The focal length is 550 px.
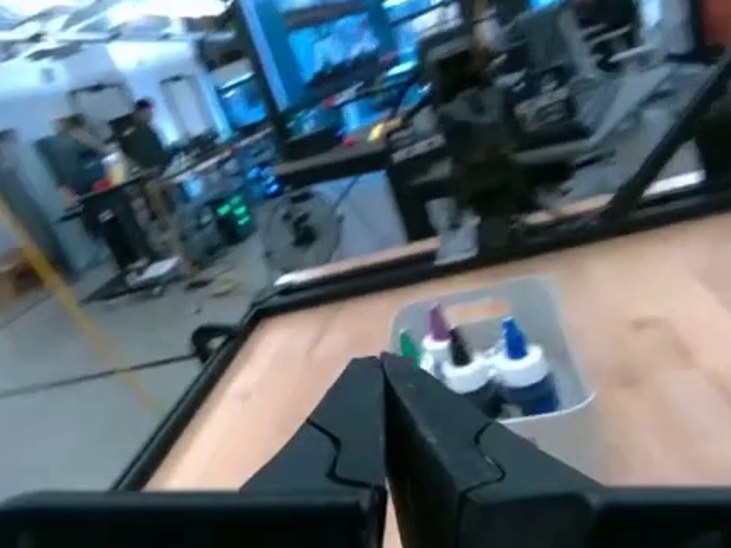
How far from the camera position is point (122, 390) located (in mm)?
2877

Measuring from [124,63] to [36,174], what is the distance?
4.676ft

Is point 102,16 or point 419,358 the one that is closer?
point 419,358

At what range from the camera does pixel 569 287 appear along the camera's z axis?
24.84 inches

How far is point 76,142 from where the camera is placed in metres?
4.379

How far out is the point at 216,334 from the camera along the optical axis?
2.531 ft

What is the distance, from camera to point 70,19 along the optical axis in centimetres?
497.7

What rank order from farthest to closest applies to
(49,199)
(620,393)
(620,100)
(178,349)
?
(49,199)
(178,349)
(620,100)
(620,393)

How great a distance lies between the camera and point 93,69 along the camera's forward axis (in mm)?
5207

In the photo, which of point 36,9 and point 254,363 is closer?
point 254,363

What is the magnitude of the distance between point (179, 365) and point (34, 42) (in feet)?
12.966

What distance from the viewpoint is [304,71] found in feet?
4.404

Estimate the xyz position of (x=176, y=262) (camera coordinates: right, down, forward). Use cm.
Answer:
(-174.6, -10.8, 492.6)

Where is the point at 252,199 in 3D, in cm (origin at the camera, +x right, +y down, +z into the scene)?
(-111.6, -72.9, 531.2)

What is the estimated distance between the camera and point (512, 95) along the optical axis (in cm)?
54.2

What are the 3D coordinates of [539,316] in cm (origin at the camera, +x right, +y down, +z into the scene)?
(15.0, 3.7, 48.6)

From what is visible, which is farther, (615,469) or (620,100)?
(620,100)

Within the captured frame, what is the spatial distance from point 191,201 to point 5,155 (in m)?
1.952

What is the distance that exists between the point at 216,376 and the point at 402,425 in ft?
2.114

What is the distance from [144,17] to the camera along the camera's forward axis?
5208 millimetres

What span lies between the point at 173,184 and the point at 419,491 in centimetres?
525.1

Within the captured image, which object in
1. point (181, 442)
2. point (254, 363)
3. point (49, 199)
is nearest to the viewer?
point (181, 442)

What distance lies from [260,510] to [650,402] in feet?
1.486
